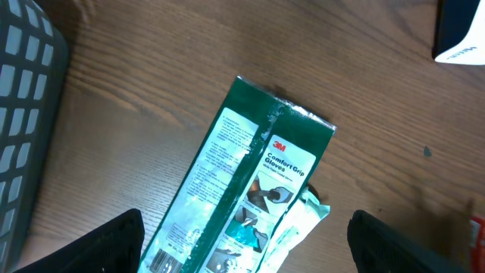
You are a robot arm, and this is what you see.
The packet at (267, 139) lies at roughly 299 mm from the camera.
To be in line with the packet at (267, 139), the fingertips should slide 28 mm to the right.
